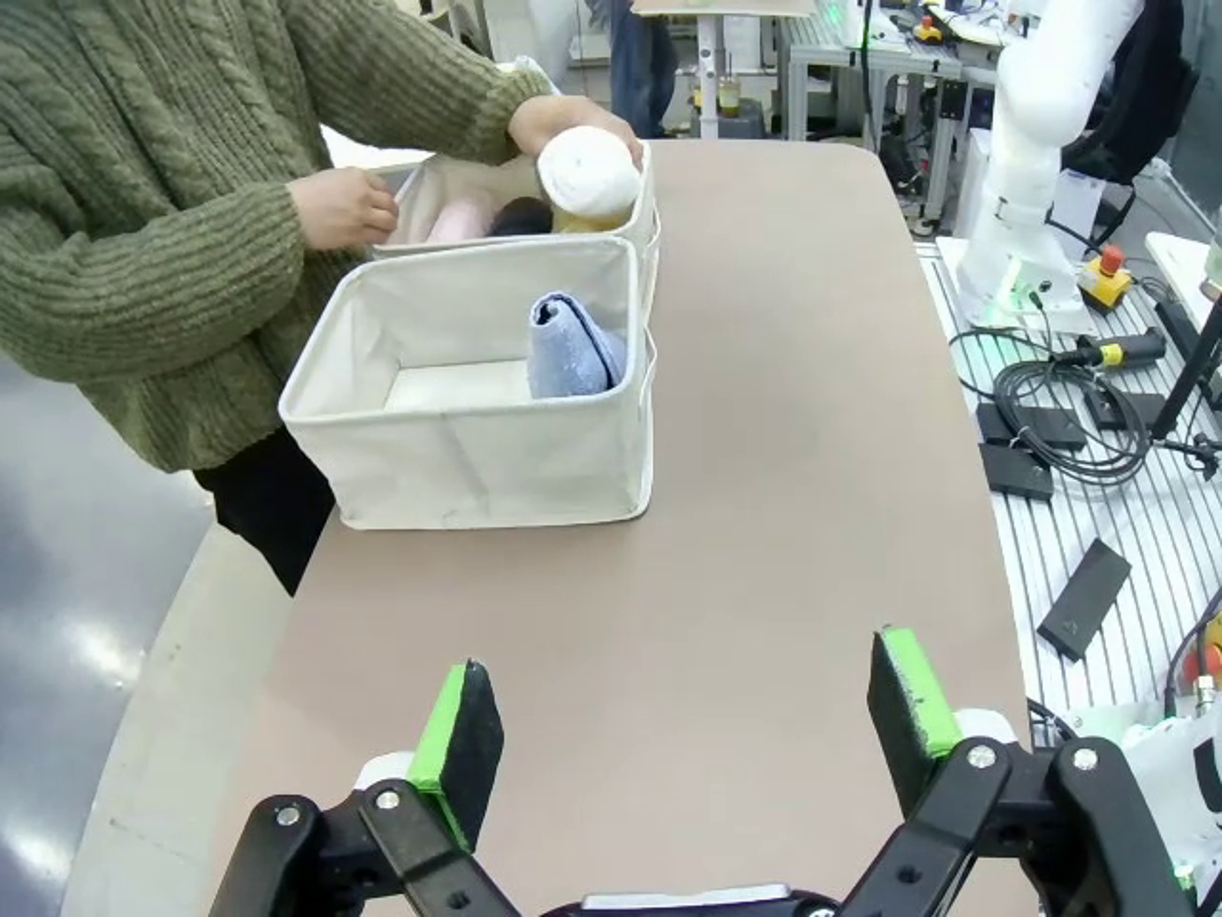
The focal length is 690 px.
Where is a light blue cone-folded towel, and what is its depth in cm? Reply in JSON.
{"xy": [573, 342], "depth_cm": 48.0}
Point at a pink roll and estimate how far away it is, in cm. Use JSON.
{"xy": [461, 220], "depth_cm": 78.2}
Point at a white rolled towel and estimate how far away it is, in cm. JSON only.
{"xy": [589, 174], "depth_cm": 63.5}
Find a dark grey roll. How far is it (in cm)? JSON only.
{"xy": [514, 213], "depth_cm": 79.0}
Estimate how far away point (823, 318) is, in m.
0.724
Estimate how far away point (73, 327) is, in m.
0.415
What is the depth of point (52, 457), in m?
2.119
